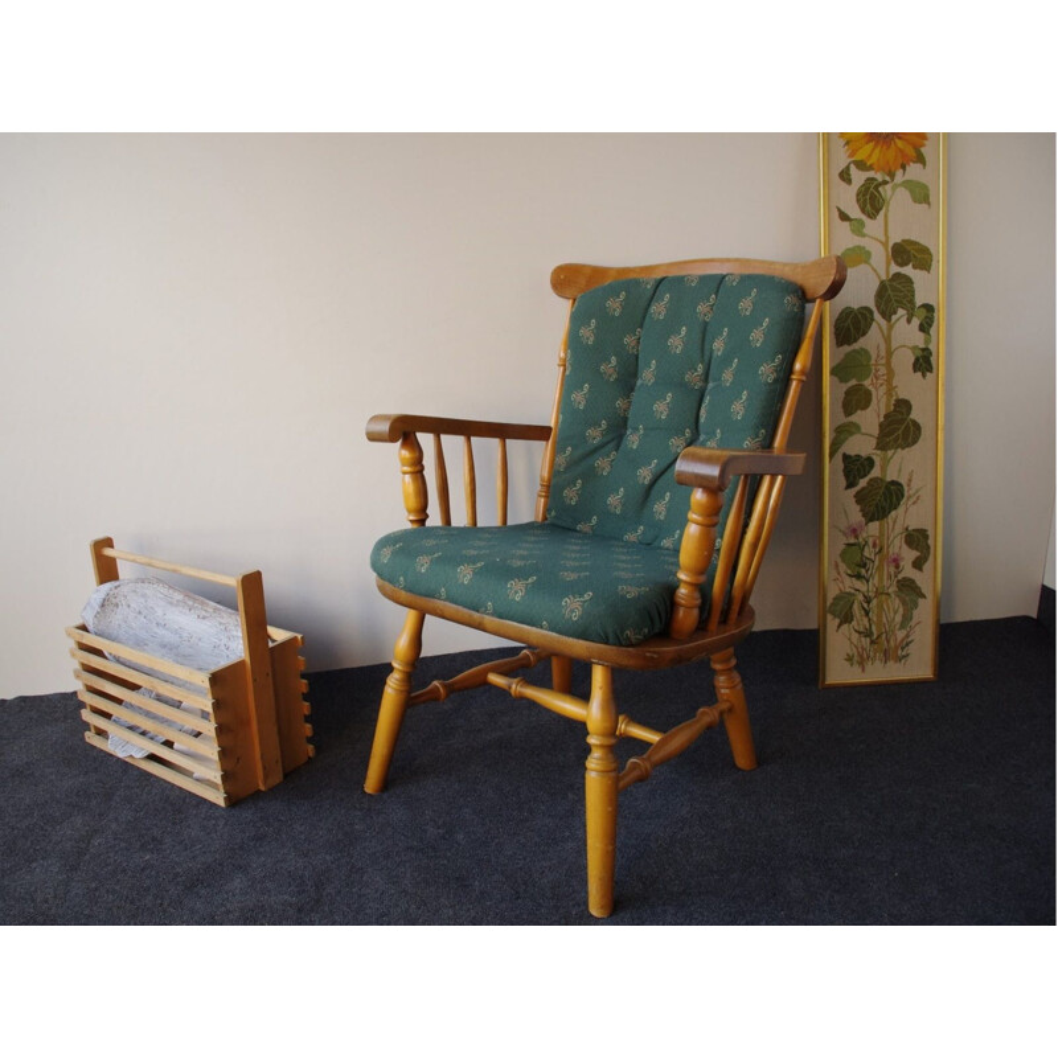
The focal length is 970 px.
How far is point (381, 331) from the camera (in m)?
2.033
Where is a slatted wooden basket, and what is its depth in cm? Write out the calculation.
Position in the image: (225, 696)
Edge pixels: (72, 627), (307, 759)
Size in pixels = √((307 − 72)² + (759 − 627)²) = 270 px
Physical size ≈ 47.6 cm
Depth = focal length × physical size ÷ size in pixels = 970 × 47.6 ÷ 270 = 171.0 cm
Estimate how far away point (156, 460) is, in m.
2.017
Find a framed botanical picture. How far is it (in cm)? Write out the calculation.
Position in the image: (884, 406)
Edge pixels: (880, 680), (888, 132)
Size in pixels = √((888 − 880)² + (680 − 132)²) = 548 px
Physical size ≈ 115.0 cm
Depth = focal length × physical size ÷ size in pixels = 970 × 115.0 ÷ 548 = 203.6 cm
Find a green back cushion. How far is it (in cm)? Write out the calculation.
Position in the image: (664, 394)
Edge pixels: (564, 527), (757, 275)
Size in pixels = √((757 − 564)² + (527 − 275)²) = 317 px
Physical size ≈ 57.0 cm
Depth = focal length × physical size ÷ size in pixels = 970 × 57.0 ÷ 317 = 174.4 cm
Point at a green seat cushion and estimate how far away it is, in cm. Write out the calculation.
Position in the image: (537, 578)
Edge pixels: (373, 552), (669, 597)
Size in pixels = √((669 − 373)² + (597 − 552)²) = 299 px
Physical size ≈ 43.9 cm
Depth = focal length × physical size ÷ size in pixels = 970 × 43.9 ÷ 299 = 142.4 cm
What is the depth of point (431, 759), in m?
1.818
